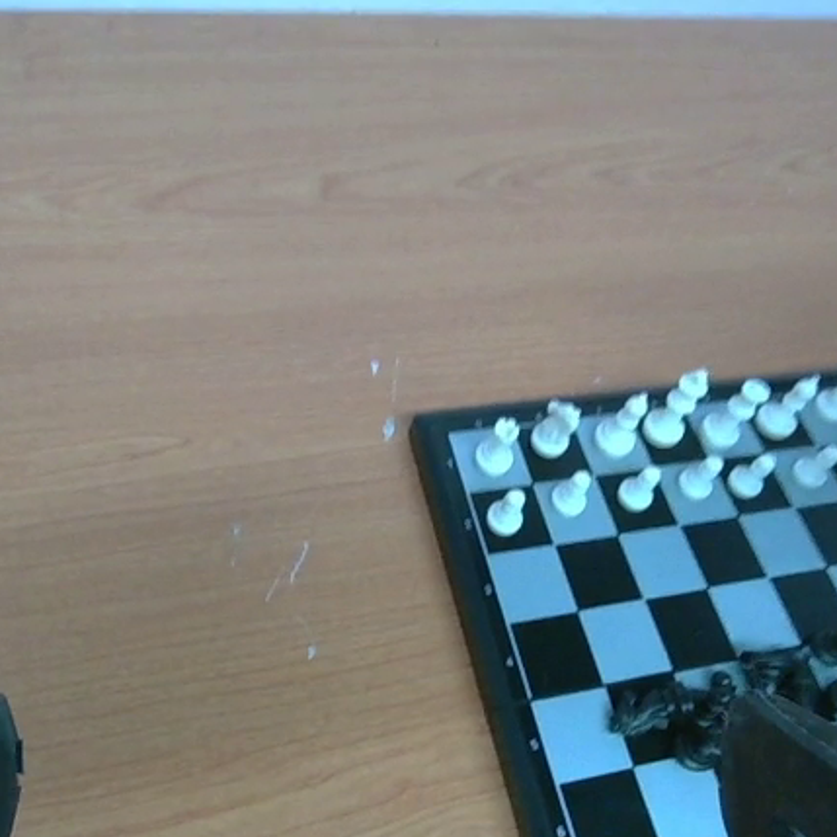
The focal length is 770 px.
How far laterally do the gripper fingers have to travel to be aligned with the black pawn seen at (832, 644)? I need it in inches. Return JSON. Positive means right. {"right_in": 7.7}
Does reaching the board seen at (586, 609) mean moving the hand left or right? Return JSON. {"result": "right"}
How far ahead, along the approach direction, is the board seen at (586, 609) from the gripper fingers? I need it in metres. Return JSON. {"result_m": 0.197}
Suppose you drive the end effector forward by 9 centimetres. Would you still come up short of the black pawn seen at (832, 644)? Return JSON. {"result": true}
